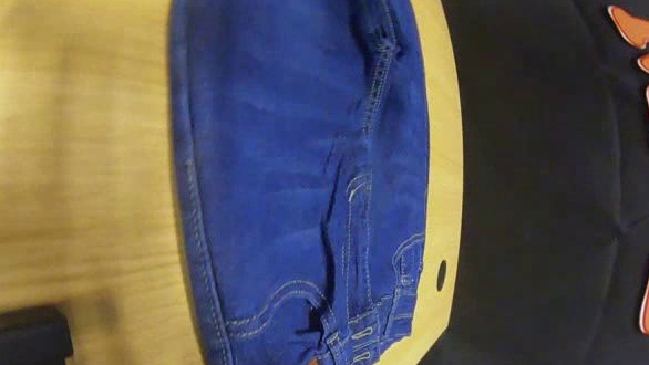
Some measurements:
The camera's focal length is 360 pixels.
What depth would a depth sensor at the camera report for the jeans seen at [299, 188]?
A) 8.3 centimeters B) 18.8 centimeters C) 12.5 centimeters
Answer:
B) 18.8 centimeters
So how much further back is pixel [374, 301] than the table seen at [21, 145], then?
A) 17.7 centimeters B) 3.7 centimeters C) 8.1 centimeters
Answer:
A) 17.7 centimeters
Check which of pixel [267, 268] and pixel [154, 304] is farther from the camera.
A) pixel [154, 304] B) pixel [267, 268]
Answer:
B) pixel [267, 268]
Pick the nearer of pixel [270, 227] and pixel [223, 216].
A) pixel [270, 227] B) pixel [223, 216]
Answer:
B) pixel [223, 216]
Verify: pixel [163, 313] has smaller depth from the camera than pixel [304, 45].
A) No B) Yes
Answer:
B) Yes
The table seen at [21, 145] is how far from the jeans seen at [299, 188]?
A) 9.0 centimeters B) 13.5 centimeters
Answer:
B) 13.5 centimeters
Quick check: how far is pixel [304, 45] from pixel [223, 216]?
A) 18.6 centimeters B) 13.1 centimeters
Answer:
B) 13.1 centimeters
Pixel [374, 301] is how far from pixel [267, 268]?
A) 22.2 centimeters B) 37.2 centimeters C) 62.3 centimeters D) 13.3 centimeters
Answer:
D) 13.3 centimeters
